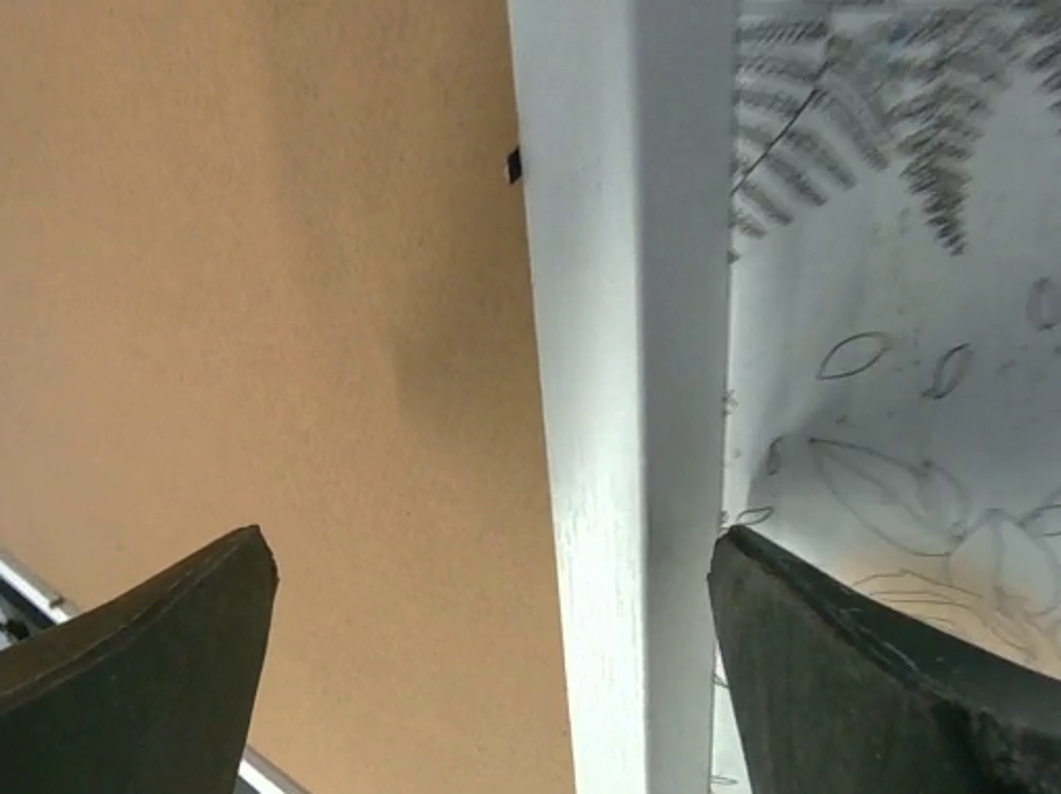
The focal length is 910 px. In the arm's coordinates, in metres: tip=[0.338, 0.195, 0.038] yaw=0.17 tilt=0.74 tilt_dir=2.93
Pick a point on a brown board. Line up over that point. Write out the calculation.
Brown board: at (151, 132)
Going straight down, the gripper lands at: (574, 476)
Offset right in the image: about -0.114 m
Offset up in the image: about 0.042 m
Image right, in the arm's axes = (cos(yaw), sin(yaw)) = (cos(0.17), sin(0.17)) = (0.986, 0.169)
Image up, in the arm's axes = (-sin(yaw), cos(yaw)) = (-0.169, 0.986)
Move = offset right * image right + offset up * image up = -0.114 * (0.986, 0.169) + 0.042 * (-0.169, 0.986) = (-0.120, 0.022) m
New position = tip + move = (0.338, 0.195) + (-0.120, 0.022) = (0.218, 0.217) m
Length of the move = sqrt((-0.120)^2 + 0.022^2) = 0.122 m
Lined up already (within 0.02 m)? 0.122 >= 0.02, so no
